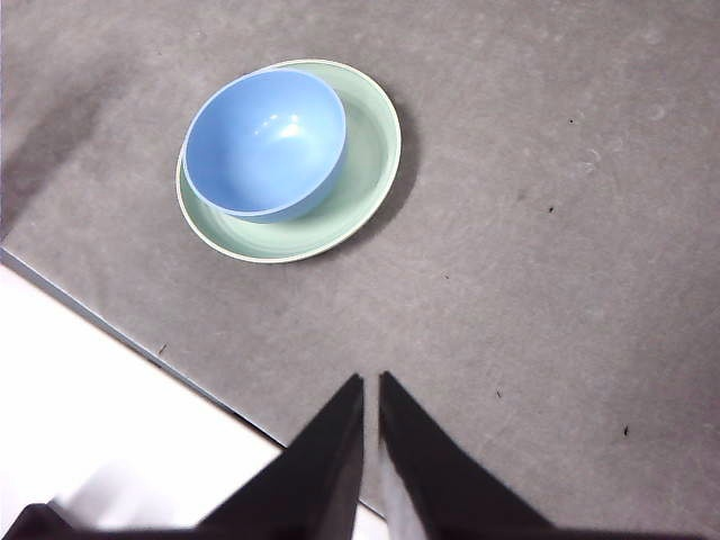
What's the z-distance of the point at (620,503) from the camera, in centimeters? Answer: about 31.5 centimeters
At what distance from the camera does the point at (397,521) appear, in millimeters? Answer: about 96 millimeters
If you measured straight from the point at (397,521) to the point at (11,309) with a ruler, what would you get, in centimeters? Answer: about 48.9 centimeters
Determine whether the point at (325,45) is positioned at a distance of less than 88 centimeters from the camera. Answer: yes
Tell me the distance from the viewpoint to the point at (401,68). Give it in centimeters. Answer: about 47.2 centimeters
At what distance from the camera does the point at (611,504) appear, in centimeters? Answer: about 31.6 centimeters
